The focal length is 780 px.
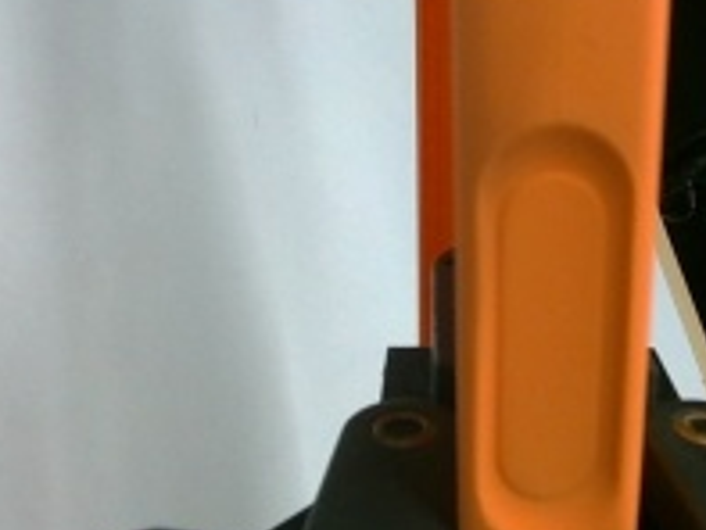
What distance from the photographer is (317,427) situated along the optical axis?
0.679 feet

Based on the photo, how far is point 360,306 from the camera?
240 mm

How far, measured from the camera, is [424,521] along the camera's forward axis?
61 mm

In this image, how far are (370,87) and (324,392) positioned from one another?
13.4cm

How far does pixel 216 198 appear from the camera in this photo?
217 millimetres

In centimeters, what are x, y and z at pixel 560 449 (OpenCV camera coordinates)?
(1.4, 1.3, 5.3)

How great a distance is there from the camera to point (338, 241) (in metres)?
0.246

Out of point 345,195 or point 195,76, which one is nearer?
point 195,76

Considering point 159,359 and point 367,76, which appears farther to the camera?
point 367,76

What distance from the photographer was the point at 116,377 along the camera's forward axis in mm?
174

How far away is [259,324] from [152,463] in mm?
50

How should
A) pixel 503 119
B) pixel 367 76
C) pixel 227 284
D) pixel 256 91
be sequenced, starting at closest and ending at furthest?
pixel 503 119 < pixel 227 284 < pixel 256 91 < pixel 367 76

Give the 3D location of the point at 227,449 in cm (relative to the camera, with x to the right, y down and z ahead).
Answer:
(-2.8, 4.3, 18.5)

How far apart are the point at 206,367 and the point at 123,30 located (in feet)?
0.319

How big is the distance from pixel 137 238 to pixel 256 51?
0.092 metres

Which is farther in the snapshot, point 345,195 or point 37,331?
point 345,195

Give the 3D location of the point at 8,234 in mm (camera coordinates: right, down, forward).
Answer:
(-71, -6, 171)

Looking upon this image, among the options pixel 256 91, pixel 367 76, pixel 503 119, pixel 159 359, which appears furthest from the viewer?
pixel 367 76

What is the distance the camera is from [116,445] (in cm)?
16.7

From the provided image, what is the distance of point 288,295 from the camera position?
0.221 metres

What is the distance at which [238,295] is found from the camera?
208mm

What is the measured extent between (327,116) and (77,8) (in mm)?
88
